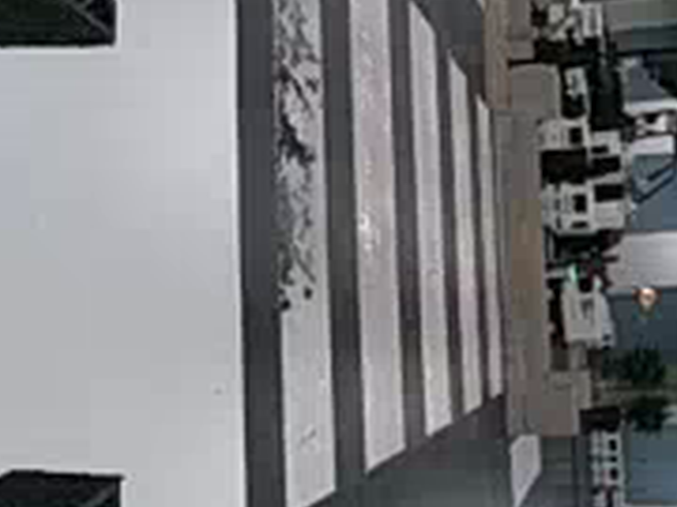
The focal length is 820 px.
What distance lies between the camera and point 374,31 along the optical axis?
357.8 cm

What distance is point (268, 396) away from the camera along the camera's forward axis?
93.94 inches

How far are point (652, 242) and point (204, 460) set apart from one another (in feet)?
45.992

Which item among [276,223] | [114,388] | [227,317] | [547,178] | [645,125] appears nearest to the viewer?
[114,388]

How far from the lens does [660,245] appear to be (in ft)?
44.003

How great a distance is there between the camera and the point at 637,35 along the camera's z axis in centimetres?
1383.3

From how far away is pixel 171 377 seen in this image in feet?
1.678

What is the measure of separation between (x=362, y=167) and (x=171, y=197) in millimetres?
2818

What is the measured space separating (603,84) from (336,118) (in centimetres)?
725.9

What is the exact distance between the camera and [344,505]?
9.531ft

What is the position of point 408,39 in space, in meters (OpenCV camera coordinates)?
(0.363, -1.090, 4.142)

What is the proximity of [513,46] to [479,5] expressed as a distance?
0.618m

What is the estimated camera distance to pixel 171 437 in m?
0.507

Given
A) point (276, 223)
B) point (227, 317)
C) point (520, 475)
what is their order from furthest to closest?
1. point (520, 475)
2. point (276, 223)
3. point (227, 317)

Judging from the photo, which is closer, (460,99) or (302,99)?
(302,99)

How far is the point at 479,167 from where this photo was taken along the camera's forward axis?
581.9 cm

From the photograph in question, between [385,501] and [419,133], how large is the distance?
74.73 inches

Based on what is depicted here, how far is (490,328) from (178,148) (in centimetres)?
551.6

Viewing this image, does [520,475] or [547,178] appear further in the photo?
[547,178]

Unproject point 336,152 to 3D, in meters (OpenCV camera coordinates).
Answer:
(0.001, -0.375, 3.036)

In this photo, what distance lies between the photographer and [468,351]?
505.3cm

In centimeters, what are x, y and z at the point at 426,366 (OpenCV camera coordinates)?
(45.3, 56.7, 408.5)

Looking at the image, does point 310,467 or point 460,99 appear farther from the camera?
point 460,99
